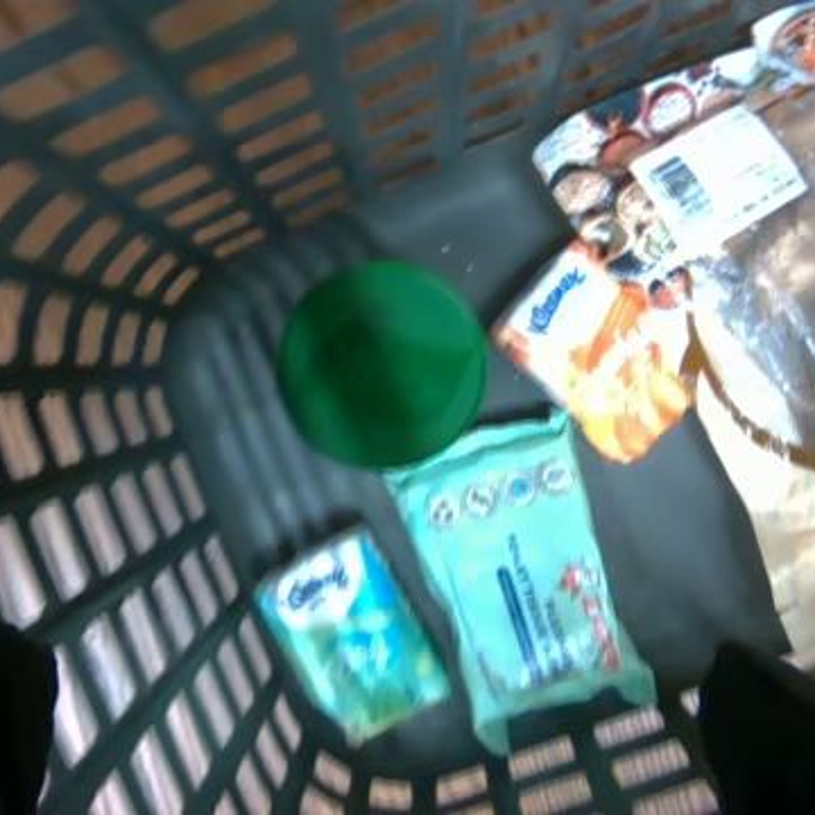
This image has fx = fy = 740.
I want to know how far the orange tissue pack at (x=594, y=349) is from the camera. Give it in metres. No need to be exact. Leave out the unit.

0.27

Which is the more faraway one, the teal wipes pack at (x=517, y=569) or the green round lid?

teal wipes pack

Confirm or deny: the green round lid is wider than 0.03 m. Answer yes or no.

yes

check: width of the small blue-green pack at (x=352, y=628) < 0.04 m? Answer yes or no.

no

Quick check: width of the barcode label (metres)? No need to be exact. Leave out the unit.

0.05

